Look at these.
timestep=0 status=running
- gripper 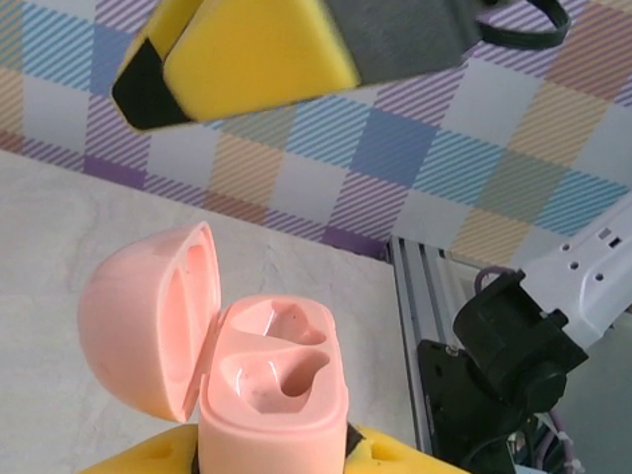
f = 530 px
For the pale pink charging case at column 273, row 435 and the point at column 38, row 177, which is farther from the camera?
the point at column 38, row 177
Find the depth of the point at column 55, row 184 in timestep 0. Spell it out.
twenty-four inches
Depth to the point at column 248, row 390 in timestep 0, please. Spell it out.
three inches
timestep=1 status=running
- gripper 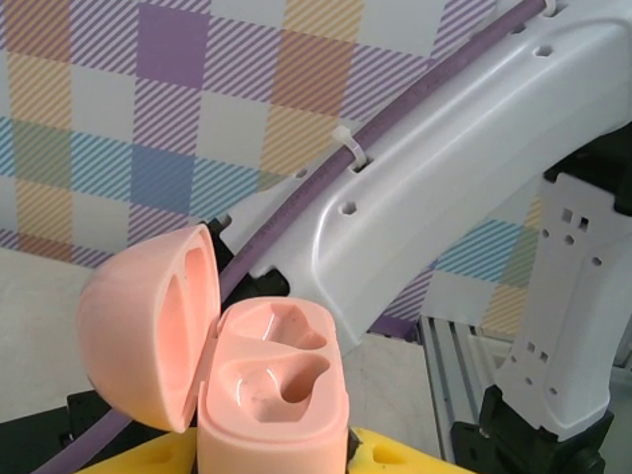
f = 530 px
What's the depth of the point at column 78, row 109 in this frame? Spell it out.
twenty-seven inches
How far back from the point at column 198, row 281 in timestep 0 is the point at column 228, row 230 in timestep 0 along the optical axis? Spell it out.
twenty-one inches
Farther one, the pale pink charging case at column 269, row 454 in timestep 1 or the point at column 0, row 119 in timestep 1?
the point at column 0, row 119 in timestep 1
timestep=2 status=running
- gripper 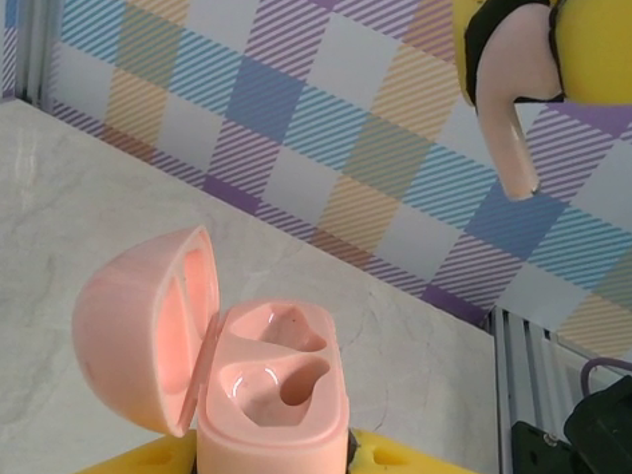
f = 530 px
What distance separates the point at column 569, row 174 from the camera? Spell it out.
twenty-five inches
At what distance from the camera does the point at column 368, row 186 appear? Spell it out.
twenty-eight inches
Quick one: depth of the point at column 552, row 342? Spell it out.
twenty-eight inches
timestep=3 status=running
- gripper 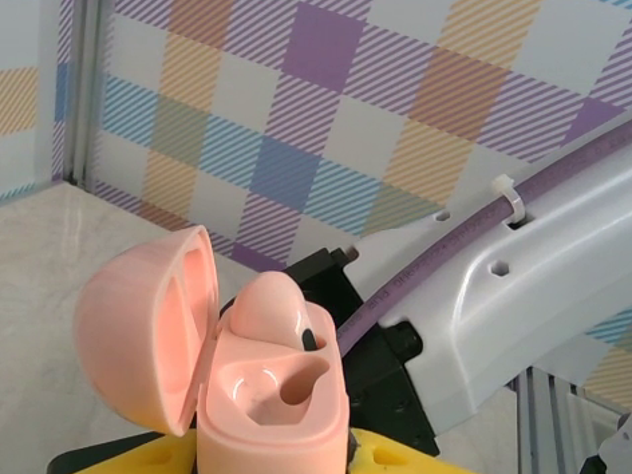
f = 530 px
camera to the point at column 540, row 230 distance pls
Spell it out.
seven inches
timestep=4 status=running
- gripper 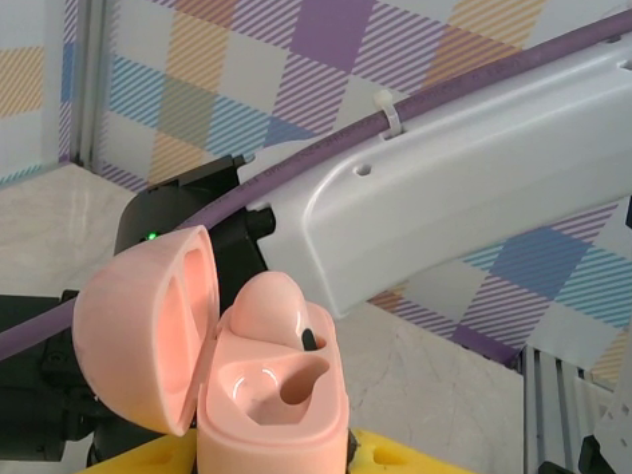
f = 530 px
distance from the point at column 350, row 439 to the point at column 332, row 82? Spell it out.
twenty-six inches
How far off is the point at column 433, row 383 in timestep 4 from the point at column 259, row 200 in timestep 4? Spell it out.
nineteen inches
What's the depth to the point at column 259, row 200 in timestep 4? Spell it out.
seven inches
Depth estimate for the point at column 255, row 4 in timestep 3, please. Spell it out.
twenty-seven inches
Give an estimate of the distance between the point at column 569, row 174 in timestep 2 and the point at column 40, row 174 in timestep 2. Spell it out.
twenty-four inches
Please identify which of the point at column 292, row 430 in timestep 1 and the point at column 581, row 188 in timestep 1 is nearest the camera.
the point at column 292, row 430 in timestep 1
